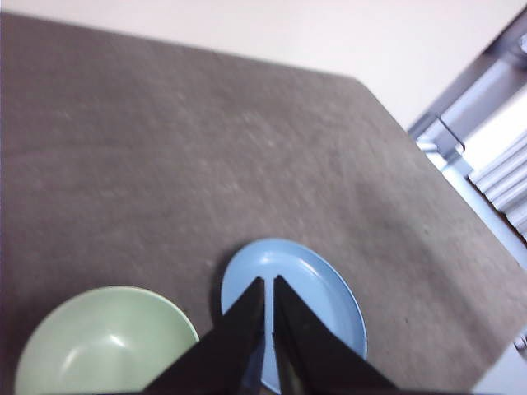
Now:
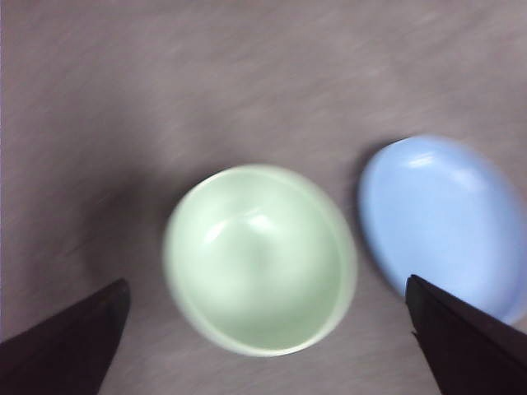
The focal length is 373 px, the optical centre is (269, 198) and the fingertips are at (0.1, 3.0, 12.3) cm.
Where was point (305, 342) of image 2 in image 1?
out of view
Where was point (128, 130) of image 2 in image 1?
out of view
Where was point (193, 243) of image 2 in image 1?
[49, 373]
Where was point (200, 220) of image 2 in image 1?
[56, 346]
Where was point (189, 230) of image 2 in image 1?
[44, 358]
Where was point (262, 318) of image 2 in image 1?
out of view
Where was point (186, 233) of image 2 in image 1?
[41, 363]
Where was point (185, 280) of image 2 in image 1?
out of view
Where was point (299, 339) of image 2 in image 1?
out of view
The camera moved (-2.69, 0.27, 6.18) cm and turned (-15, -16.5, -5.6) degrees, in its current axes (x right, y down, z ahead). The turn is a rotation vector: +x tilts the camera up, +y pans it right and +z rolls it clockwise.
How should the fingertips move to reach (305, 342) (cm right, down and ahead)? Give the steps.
In image 1: out of view, so can't triangulate
Depth ≈ 26.6 cm
Right of the camera = (x − centre x) × depth / focal length = (305 − 269) × 26.6 / 373 = 2.6 cm
Down from the camera = (y − centre y) × depth / focal length = (342 − 198) × 26.6 / 373 = 10.3 cm
Offset = (right, down, depth) − fingertips = (2.6, 10.3, 26.6) − (0.1, 3.0, 12.3) = (2.5, 7.3, 14.3) cm
Between the fingers? no
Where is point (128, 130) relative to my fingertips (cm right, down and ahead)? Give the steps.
In image 1: out of view, so can't triangulate
Depth ≈ 32.9 cm
Right of the camera ≈ -12.3 cm
Down from the camera ≈ -5.9 cm
Offset = (right, down, depth) − fingertips = (-12.3, -5.9, 32.9) − (0.1, 3.0, 12.3) = (-12.4, -8.9, 20.6) cm
Between the fingers? no
